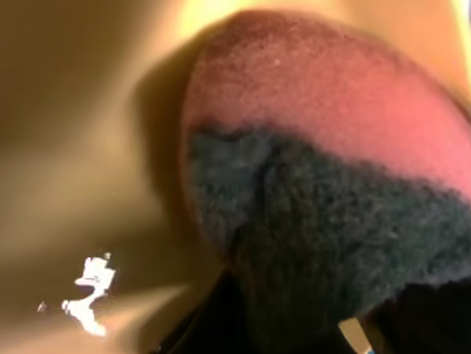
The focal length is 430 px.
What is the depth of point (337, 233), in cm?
6.8
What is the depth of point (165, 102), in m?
0.089
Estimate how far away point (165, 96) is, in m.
0.089
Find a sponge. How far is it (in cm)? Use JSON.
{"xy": [346, 191], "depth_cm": 7.1}
